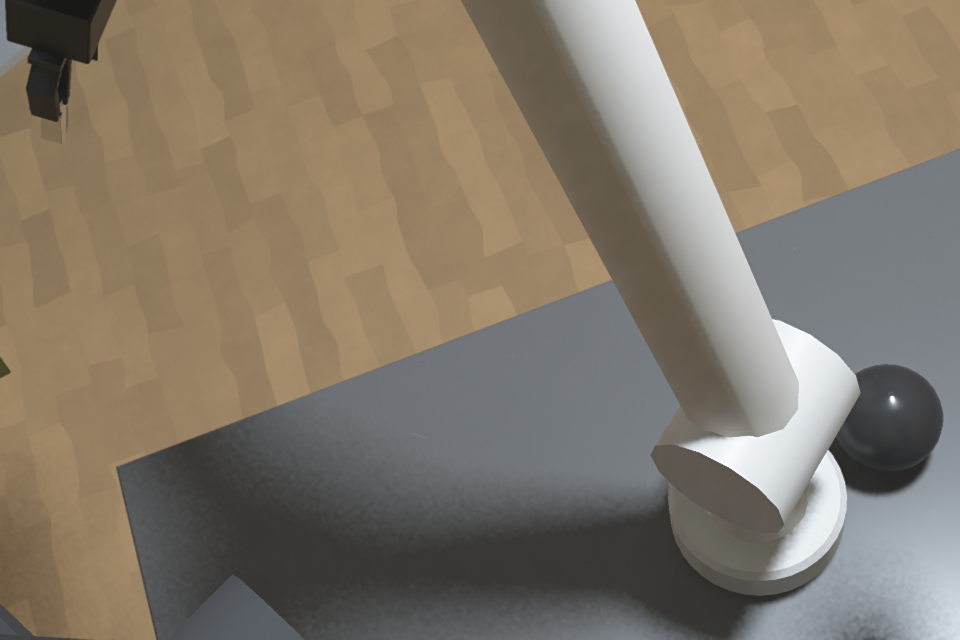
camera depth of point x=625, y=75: 0.64 m
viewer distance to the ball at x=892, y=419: 0.94 m
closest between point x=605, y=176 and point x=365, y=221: Point x=605, y=176
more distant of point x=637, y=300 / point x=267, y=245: Point x=267, y=245
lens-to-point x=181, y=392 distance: 2.14 m
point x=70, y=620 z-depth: 2.01 m
